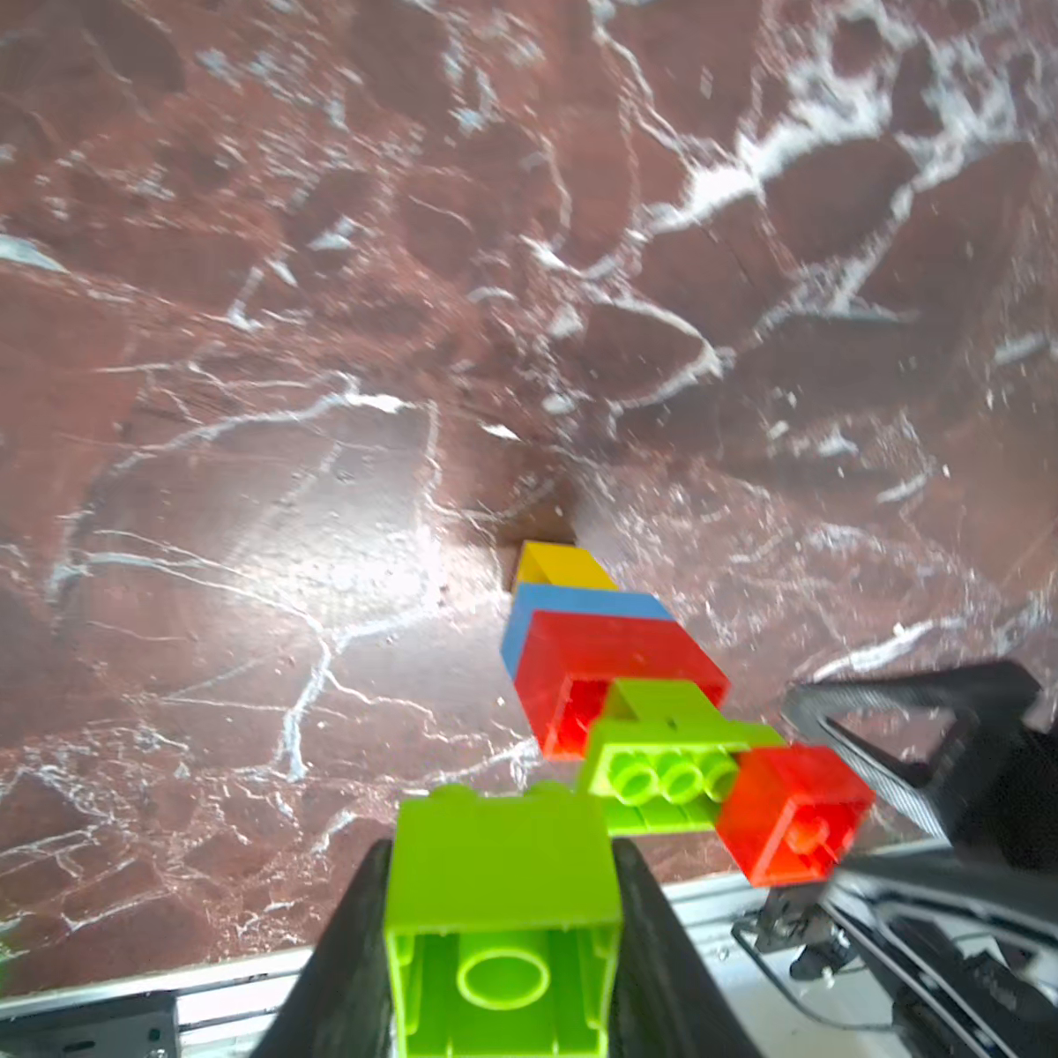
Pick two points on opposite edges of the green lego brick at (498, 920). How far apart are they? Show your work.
Actual span ≈ 3.0 cm
Edge pixels: (384, 920), (621, 920)
Apparent span = 621 - 384 = 237 px
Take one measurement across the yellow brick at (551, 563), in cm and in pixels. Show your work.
Actual span ≈ 3.7 cm
Edge pixels: (519, 562), (600, 567)
Apparent span = √((600 - 519)² + (567 - 562)²) = 81 px
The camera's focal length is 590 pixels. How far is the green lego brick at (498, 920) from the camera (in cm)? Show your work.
Depth = focal length × actual span / apparent span = 590 × 3.0 / 237 = 7.5 cm
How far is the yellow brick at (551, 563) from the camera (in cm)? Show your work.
Depth = focal length × actual span / apparent span = 590 × 3.7 / 81 = 27.0 cm
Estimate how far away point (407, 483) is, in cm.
25.3
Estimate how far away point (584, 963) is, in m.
0.084
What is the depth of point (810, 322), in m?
0.276
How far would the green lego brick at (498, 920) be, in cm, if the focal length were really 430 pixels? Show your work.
Depth = focal length × actual span / apparent span = 430 × 3.0 / 237 = 5.4 cm
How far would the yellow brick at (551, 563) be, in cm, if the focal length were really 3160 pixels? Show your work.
Depth = focal length × actual span / apparent span = 3160 × 3.7 / 81 = 144.3 cm
